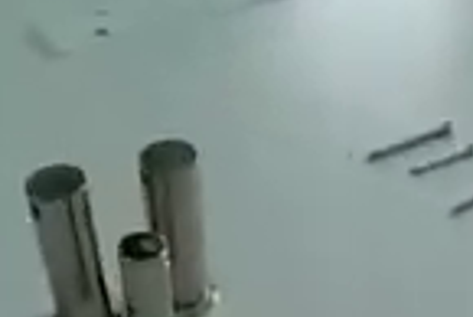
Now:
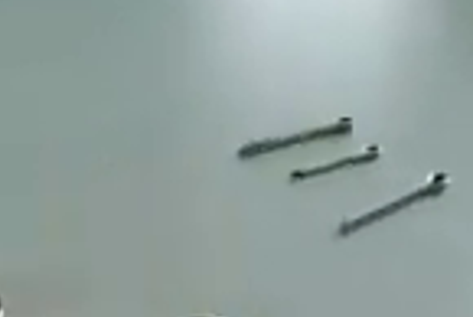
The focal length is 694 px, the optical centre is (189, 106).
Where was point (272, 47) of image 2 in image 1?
[377, 67]
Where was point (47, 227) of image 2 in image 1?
[232, 224]
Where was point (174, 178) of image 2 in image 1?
[322, 180]
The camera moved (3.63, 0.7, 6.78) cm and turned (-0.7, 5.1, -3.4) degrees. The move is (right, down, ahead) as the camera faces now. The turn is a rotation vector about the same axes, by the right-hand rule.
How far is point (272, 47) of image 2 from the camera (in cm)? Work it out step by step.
Match in image 1: (377, 67)
Lens distortion: too large to triangulate
Estimated depth ~ 34.7 cm
